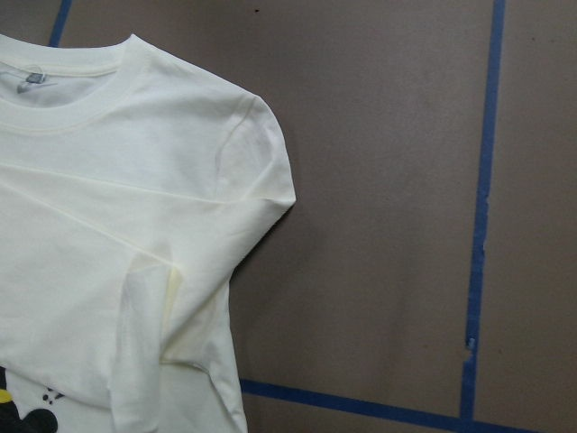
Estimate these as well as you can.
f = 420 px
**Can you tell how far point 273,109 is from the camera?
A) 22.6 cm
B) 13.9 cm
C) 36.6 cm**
C

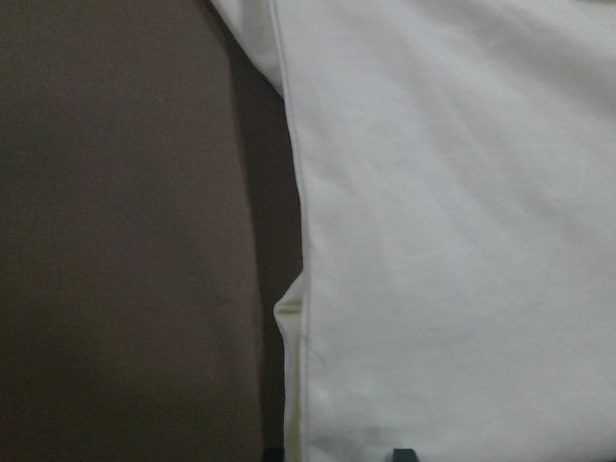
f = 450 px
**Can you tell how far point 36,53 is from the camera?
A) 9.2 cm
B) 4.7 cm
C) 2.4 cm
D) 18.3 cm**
D

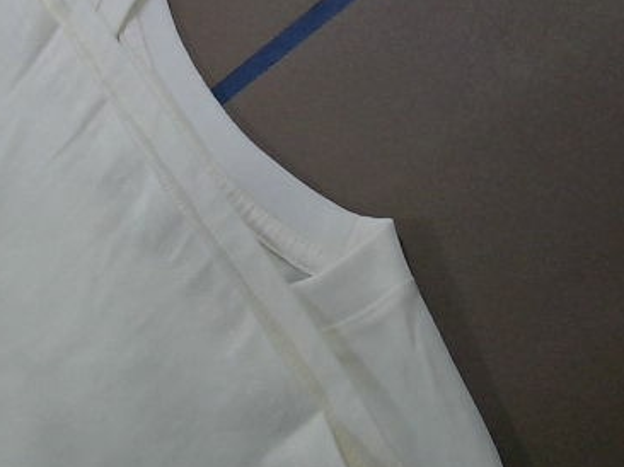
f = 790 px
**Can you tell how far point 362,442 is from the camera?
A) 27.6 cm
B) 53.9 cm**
A

